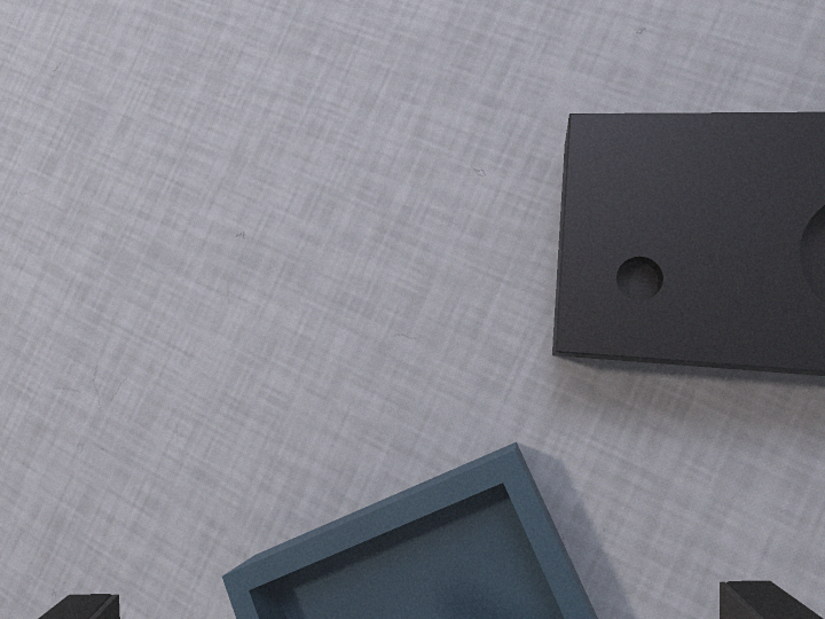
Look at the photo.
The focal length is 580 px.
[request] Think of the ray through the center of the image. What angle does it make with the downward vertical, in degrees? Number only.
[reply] 13
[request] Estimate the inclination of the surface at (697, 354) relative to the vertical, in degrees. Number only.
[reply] 89
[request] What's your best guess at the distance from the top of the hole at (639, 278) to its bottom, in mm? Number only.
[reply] 6
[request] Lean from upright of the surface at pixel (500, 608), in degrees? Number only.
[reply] 90
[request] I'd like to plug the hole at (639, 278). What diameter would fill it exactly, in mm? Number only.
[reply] 12
